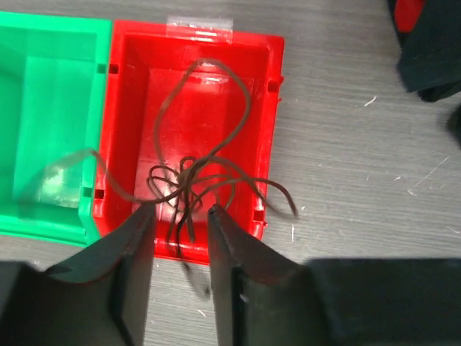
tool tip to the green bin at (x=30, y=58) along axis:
0.201 m
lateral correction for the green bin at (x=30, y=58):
Left 0.146 m
